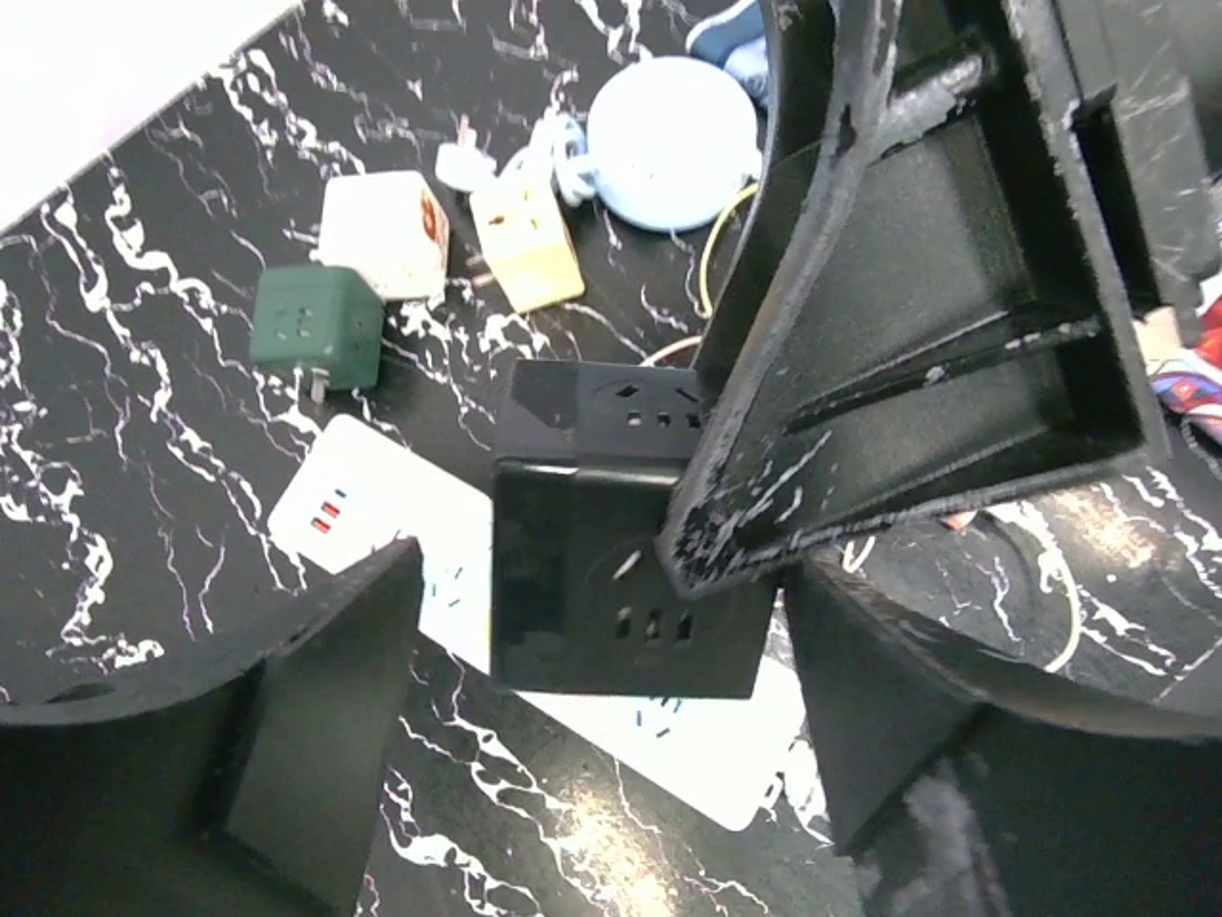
**What's the spatial distance between the tan adapter seen at (x=524, y=243) and the white cube seen at (x=382, y=234)?**
8.7 cm

**I'm about to grab the white cube seen at (x=382, y=234). How wide is it?**
7.5 cm

**In this image, is the green cube seen at (x=317, y=329) narrower than 10 cm? Write 1 for yes and 0 for no.**
1

